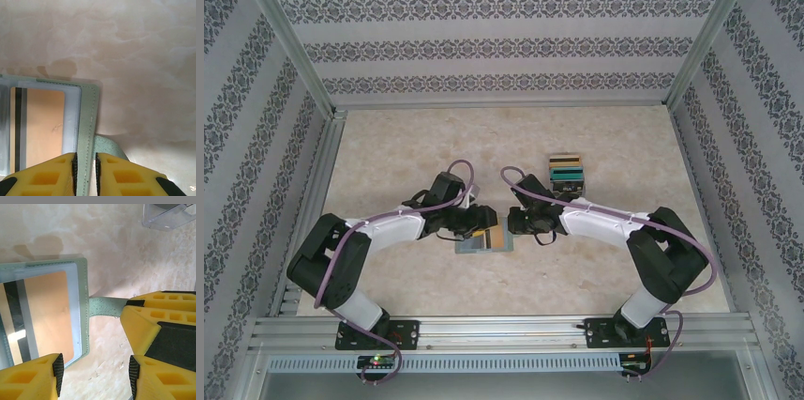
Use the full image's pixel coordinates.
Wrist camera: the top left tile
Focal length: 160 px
> What vertical jog, in the gripper's frame, puts the fingertips in line with the soft card holder at (88, 114)? Reply in plain English.
In the tool frame, the up-or-down offset from the tool line to the soft card holder at (88, 114) is 0.3 cm up.
> The soft card holder at (88, 114): still ahead of the fingertips after they advance 8.4 cm in the direction they face? Return a boolean.
False
